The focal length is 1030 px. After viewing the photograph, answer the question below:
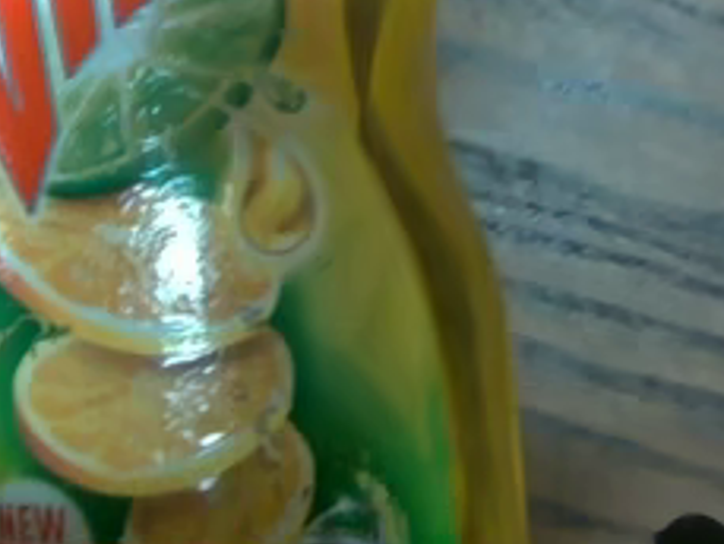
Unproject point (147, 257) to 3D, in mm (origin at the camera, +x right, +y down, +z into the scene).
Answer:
(-19, -1, 88)

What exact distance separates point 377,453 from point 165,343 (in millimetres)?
21

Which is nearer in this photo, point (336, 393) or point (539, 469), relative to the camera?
point (336, 393)

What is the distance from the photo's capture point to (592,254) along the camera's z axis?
136 millimetres

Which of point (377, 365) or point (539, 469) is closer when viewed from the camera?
point (377, 365)

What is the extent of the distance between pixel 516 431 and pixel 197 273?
0.062m

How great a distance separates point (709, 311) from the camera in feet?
0.450

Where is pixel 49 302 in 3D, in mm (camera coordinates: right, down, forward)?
(-28, 3, 89)

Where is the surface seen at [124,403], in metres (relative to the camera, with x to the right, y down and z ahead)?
(-0.021, 0.011, 0.089)

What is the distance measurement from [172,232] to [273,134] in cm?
1.2

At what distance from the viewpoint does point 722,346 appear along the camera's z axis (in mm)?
138

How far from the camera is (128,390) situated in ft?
0.293

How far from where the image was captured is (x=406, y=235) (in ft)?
0.314

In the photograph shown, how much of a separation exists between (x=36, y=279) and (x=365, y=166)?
0.102 feet

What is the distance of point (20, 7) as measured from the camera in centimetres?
8.7

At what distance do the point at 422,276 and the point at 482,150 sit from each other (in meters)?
0.042

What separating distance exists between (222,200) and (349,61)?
0.68 inches

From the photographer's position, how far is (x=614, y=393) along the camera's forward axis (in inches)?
5.42

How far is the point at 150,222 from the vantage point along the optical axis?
0.289 ft

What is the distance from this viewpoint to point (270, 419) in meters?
0.090
